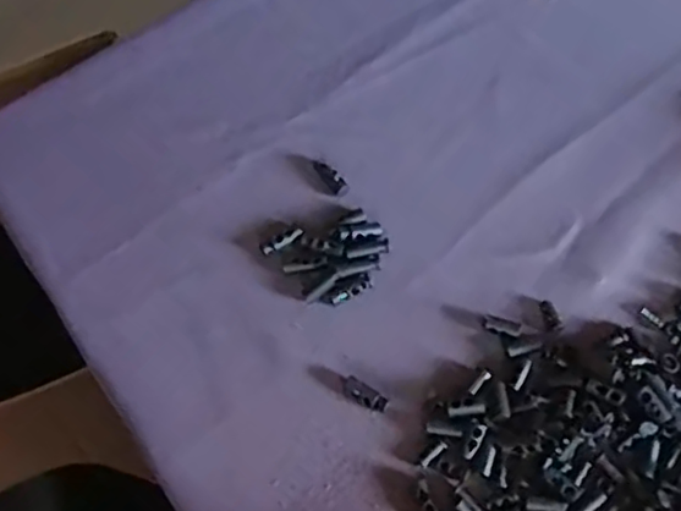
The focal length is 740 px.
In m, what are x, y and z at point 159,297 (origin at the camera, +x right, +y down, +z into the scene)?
(-0.100, 0.023, 0.408)

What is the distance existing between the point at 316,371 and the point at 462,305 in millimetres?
87

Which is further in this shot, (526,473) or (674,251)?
(674,251)

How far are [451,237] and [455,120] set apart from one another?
8.0 cm

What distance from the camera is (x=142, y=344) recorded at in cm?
39.6

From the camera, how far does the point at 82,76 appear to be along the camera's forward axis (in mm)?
472

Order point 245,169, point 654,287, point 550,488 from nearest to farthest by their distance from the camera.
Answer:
1. point 550,488
2. point 654,287
3. point 245,169

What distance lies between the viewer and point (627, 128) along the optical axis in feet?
1.457

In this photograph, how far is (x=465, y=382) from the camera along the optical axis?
37.7 centimetres

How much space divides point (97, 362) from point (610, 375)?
0.261 m

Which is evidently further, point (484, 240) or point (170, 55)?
point (170, 55)

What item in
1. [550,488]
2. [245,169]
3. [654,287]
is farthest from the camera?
[245,169]

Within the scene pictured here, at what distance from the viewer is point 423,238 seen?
415 millimetres

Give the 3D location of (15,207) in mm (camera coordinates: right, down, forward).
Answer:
(-191, -28, 434)

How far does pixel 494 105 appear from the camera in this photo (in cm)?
45.7

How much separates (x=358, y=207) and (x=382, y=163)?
0.036m

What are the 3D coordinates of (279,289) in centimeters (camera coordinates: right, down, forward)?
(-3.3, 1.8, 40.6)

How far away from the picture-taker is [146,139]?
447mm

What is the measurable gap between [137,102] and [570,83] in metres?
0.268

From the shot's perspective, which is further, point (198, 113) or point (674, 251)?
point (198, 113)

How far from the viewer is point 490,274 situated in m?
0.406

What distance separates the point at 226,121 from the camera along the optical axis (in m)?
0.451

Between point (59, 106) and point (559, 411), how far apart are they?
0.339 m
